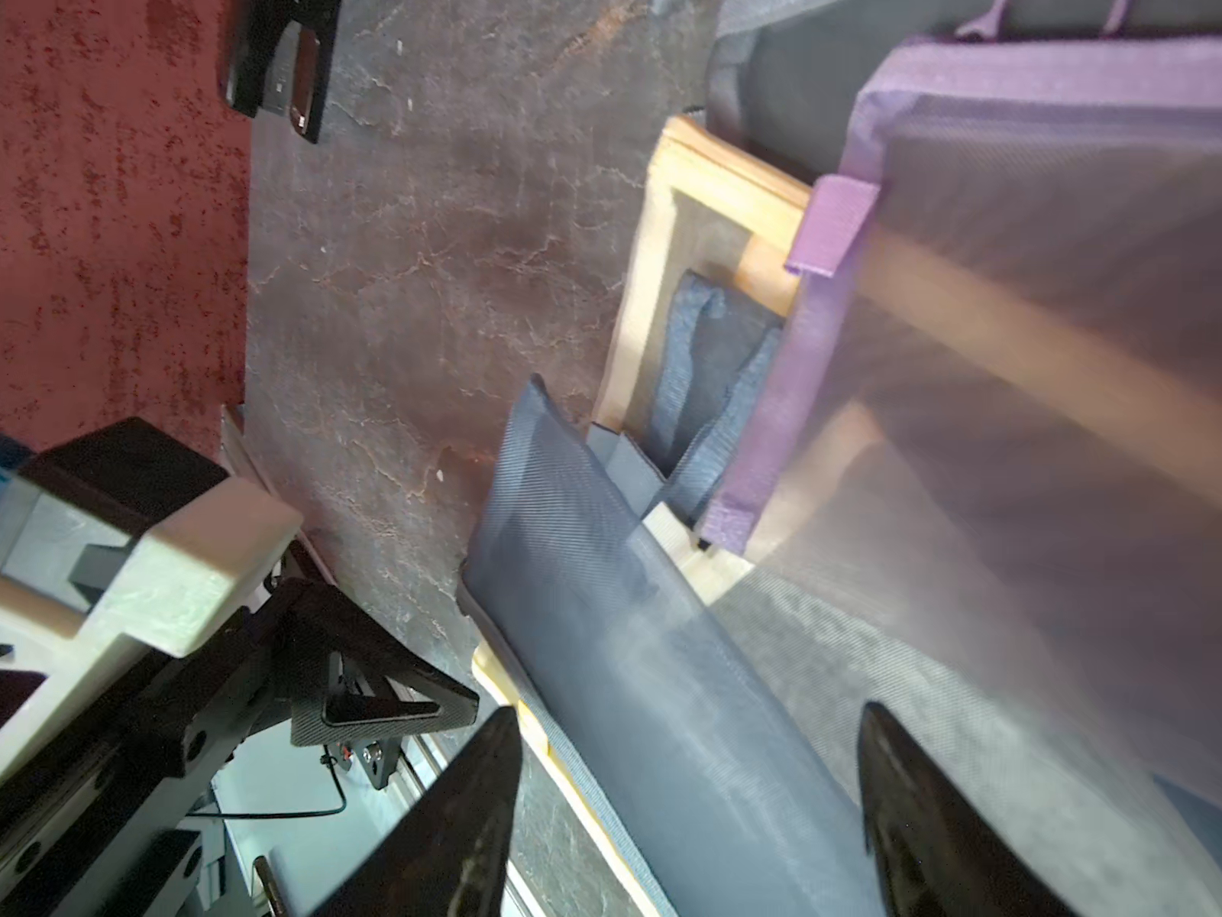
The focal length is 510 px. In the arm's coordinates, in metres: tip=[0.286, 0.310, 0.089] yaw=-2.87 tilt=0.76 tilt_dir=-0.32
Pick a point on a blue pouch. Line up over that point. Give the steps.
Blue pouch: at (631, 636)
Spot straight below the gripper: (798, 650)
Offset right in the image ≈ -0.056 m
Offset up in the image ≈ -0.009 m (as if seen from straight overhead; perspective puts the point's pixel above the landing spot)
Image right, in the arm's axes = (cos(yaw), sin(yaw)) = (cos(-2.87), sin(-2.87)) = (-0.963, -0.268)
Image up, in the arm's axes = (-sin(yaw), cos(yaw)) = (0.268, -0.963)
Move = offset right * image right + offset up * image up = -0.056 * (-0.963, -0.268) + (-0.009) * (0.268, -0.963) = (0.052, 0.024) m
Goal = tip + move = (0.286, 0.310) + (0.052, 0.024) = (0.338, 0.334) m
Distance to move = sqrt(0.052^2 + 0.024^2) = 0.057 m
Lined up already (within 0.02 m)? 0.057 >= 0.02, so no
